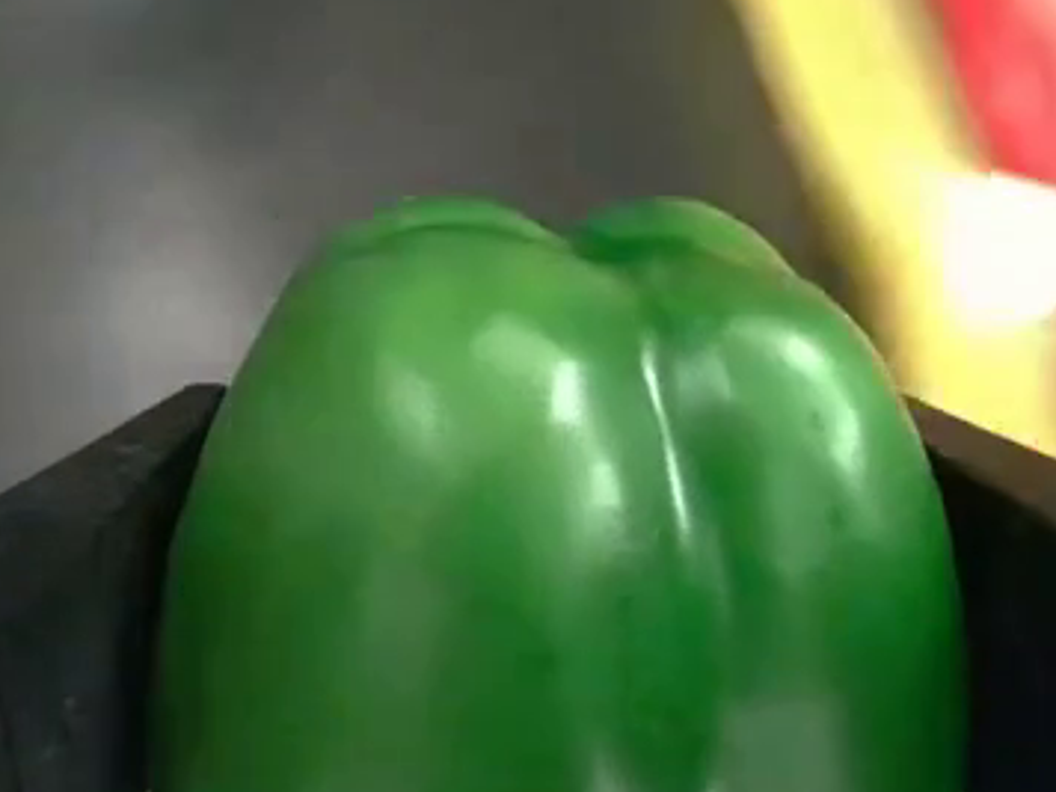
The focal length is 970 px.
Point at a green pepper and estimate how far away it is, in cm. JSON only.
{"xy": [565, 576], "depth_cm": 6.8}
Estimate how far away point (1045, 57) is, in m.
0.259
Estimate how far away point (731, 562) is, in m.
0.072
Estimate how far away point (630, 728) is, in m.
0.068
